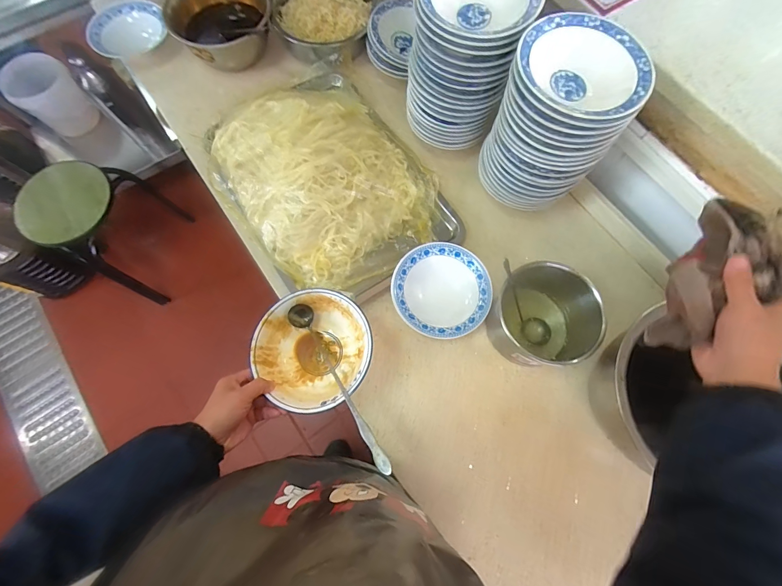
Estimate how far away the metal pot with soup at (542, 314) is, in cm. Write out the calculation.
Opposite edges: (486, 320), (606, 320)
True size: about 19.2 cm
Size in pixels = 606 - 486 = 120 px
Focal length: about 350 px
Distance from the camera = focal length * true size / size in pixels = 350 * 19.2 / 120 = 56.0 cm
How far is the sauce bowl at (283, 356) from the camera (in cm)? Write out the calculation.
Opposite edges: (310, 289), (310, 414)
True size: about 17.1 cm
Size in pixels = 414 - 289 = 125 px
Distance from the camera = focal length * true size / size in pixels = 350 * 17.1 / 125 = 47.9 cm
